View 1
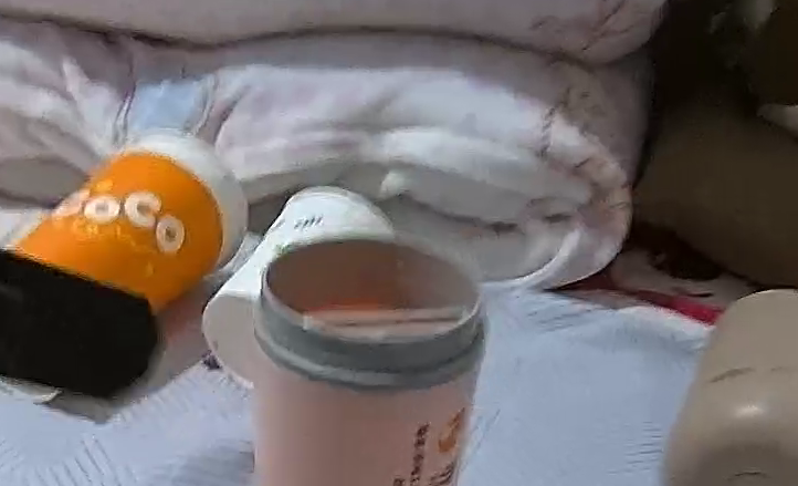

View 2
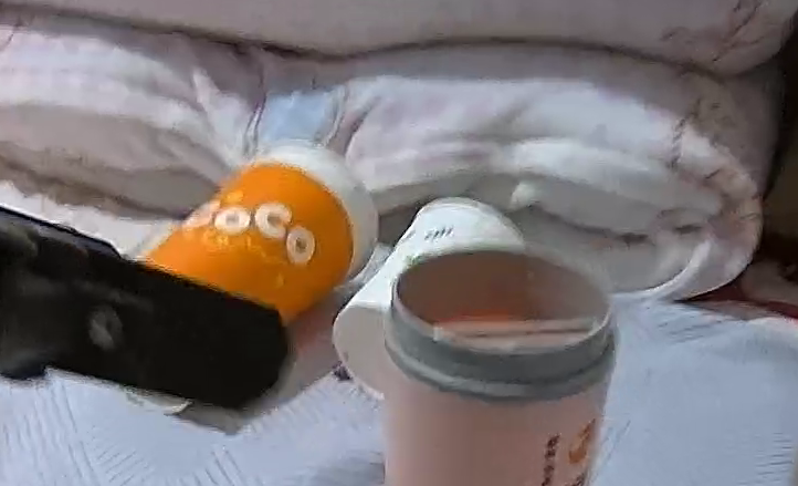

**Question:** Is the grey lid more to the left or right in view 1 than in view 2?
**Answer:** left

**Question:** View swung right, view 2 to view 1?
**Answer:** yes

